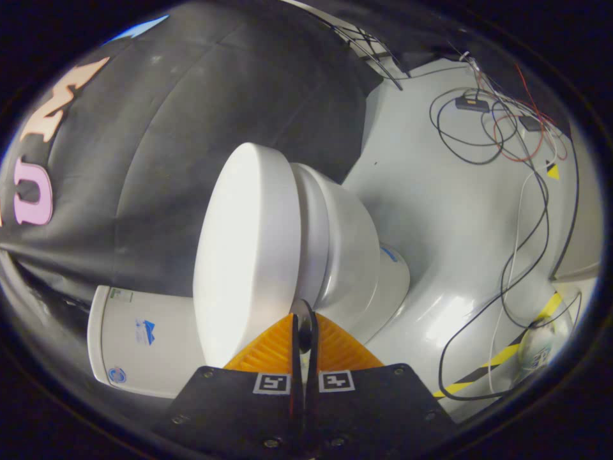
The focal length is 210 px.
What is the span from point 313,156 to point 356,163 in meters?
0.149

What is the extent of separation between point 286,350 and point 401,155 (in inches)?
24.29

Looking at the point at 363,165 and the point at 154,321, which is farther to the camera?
the point at 363,165

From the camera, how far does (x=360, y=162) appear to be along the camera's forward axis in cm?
65.4

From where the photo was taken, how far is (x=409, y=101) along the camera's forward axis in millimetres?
534

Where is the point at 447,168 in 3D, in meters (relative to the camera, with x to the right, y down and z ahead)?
(0.342, -0.174, 0.405)

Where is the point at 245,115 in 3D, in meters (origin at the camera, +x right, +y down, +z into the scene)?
(-0.171, -0.377, 0.496)

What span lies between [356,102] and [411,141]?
0.972 feet

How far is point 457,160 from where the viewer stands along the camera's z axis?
38.2 cm

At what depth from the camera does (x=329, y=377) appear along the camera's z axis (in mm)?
62

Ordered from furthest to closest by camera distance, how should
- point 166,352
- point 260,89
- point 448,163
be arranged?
point 260,89 → point 448,163 → point 166,352

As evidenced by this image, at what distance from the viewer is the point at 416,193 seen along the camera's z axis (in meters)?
0.475

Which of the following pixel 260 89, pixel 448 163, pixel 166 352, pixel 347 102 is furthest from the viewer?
pixel 347 102

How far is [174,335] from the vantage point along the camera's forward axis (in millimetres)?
354

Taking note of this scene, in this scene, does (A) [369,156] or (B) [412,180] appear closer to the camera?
(B) [412,180]

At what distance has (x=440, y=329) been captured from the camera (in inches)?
12.18

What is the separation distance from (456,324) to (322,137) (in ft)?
2.287

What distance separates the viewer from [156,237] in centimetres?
58.6

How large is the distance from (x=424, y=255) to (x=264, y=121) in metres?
0.588

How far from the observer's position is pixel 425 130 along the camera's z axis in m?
0.471

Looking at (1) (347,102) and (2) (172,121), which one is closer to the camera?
(2) (172,121)

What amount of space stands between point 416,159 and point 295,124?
374 millimetres

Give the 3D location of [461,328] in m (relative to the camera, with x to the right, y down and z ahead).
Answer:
(0.295, 0.206, 0.269)
